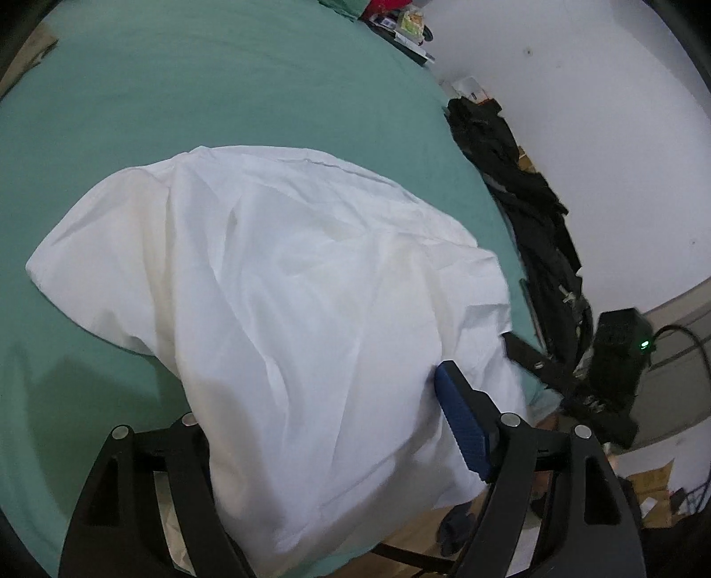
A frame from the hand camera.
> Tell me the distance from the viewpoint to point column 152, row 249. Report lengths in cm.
8.5 centimetres.
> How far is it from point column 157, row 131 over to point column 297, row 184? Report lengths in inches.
Just about 3.7 inches.
